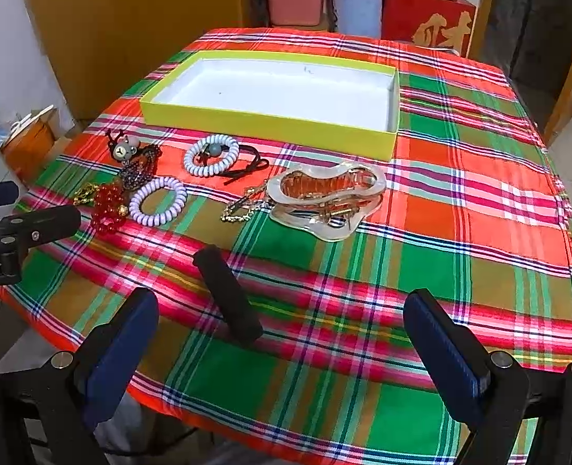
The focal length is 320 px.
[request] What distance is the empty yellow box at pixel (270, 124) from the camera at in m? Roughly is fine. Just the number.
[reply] 0.29
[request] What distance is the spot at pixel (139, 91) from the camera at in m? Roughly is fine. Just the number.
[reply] 0.40
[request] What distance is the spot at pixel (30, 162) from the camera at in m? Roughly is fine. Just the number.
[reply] 0.70
